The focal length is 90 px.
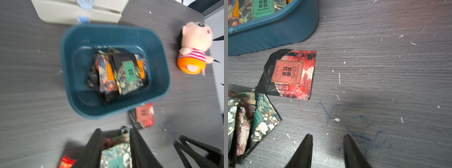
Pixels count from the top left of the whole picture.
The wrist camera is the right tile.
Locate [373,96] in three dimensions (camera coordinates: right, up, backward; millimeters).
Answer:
(45, -16, -134)

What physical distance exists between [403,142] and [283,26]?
0.665 feet

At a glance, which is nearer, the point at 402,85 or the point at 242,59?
the point at 402,85

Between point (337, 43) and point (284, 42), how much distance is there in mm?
93

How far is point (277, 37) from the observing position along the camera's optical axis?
0.453ft

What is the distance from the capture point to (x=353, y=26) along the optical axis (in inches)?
6.17

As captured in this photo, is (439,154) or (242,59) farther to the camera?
(242,59)

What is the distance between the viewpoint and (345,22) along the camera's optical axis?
0.525ft

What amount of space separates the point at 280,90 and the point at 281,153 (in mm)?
90

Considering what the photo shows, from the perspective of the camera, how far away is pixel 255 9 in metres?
0.142

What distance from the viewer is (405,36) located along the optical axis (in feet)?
0.471

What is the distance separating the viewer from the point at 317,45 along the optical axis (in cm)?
16.0

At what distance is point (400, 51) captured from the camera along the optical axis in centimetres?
14.1

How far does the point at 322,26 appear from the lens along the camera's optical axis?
165 millimetres

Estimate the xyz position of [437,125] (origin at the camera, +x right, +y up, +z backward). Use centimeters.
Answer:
(11.1, -4.4, -12.0)

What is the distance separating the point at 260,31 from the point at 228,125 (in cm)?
13.3

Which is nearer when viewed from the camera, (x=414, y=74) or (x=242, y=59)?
(x=414, y=74)
